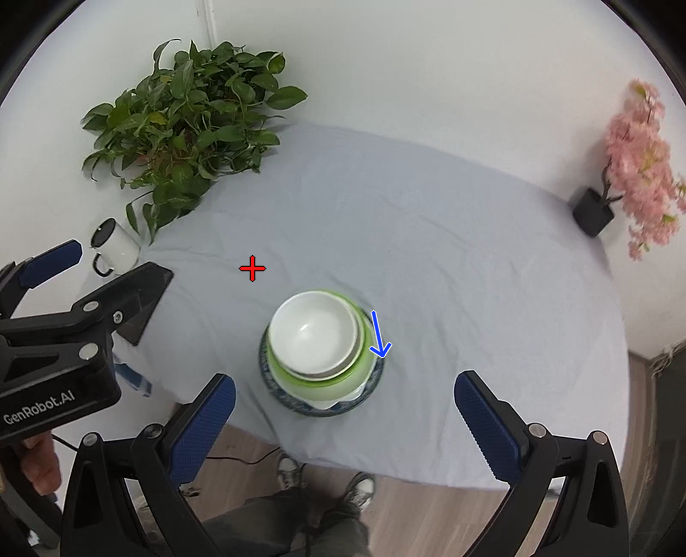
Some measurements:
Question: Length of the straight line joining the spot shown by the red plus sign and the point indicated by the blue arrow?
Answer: 312 mm

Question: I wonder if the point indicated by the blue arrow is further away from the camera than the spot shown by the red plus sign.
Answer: no

